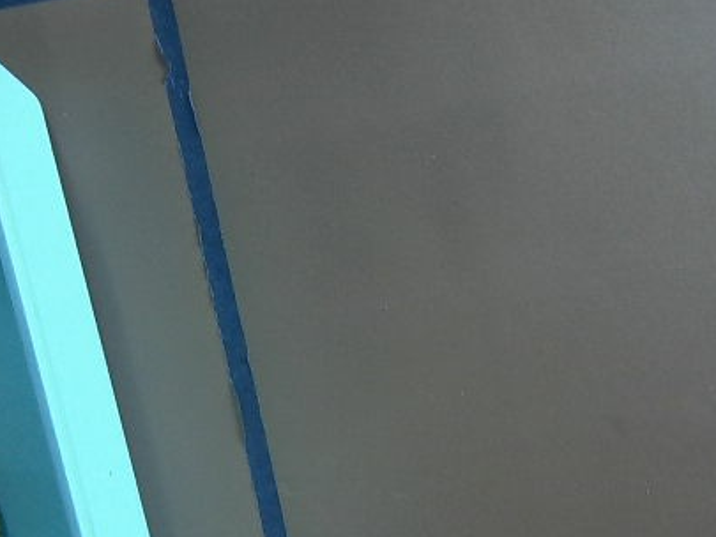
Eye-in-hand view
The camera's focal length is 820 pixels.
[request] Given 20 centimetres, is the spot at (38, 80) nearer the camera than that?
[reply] no
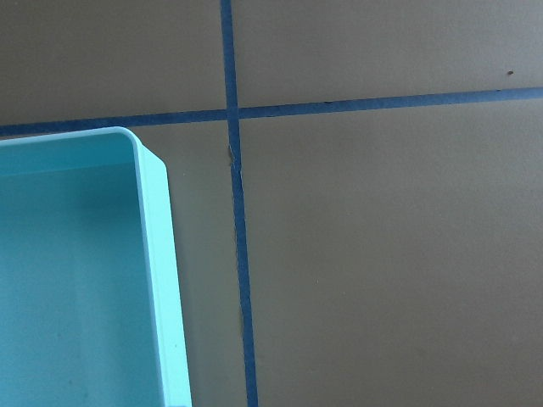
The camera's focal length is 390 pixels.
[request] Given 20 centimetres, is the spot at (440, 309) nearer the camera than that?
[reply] no
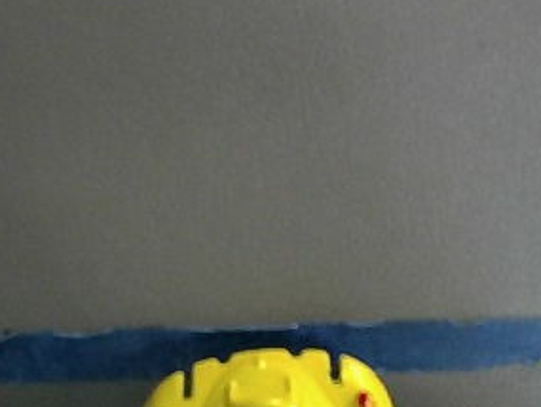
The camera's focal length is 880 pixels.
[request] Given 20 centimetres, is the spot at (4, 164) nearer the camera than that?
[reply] yes
